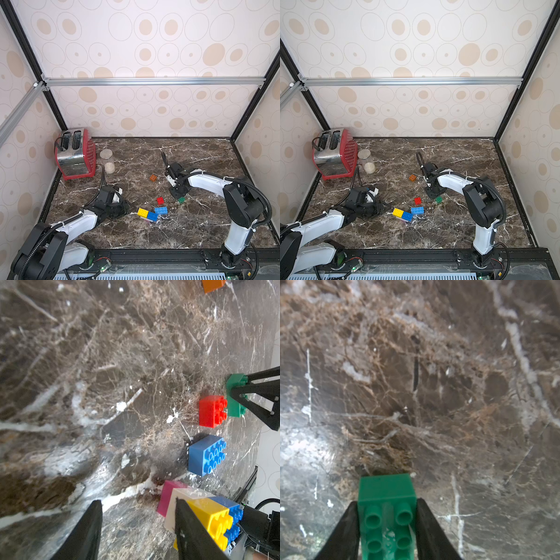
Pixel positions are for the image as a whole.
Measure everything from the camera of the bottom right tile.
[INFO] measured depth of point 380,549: 3.2 in
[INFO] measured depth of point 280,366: 2.5 in
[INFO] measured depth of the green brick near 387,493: 3.3 in
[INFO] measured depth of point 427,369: 3.5 in
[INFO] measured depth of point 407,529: 3.4 in
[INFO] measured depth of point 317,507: 3.6 in
